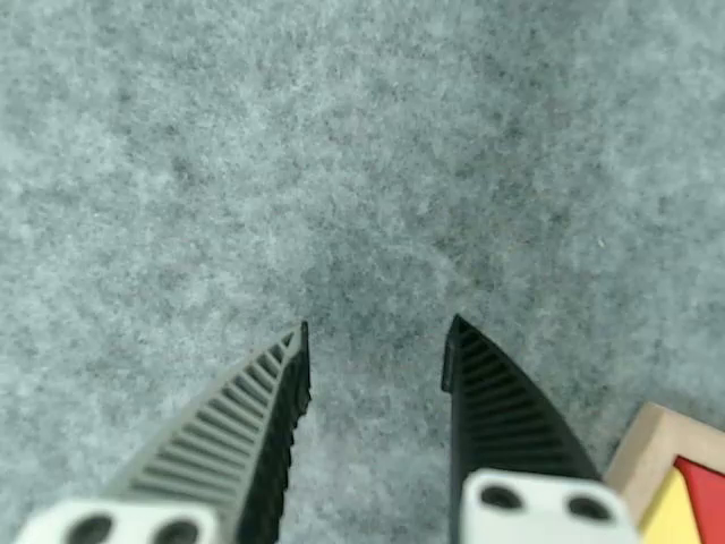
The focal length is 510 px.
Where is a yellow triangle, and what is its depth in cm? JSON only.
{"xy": [668, 521], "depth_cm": 14.4}
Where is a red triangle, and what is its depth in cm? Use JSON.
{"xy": [706, 484], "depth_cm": 14.3}
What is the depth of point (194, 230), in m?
0.125
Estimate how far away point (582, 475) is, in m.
0.081
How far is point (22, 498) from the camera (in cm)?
13.0
